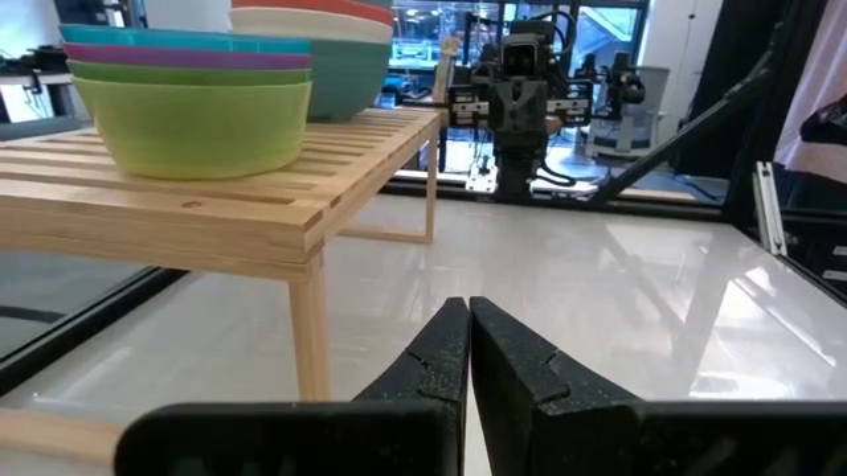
The depth at the lime green bowl seen at <183, 132> is 210 millimetres.
The width across the lime green bowl seen at <183, 132> works out to 48 millimetres.
The camera is separated from the dark teal bowl seen at <348, 61> by 386 millimetres.
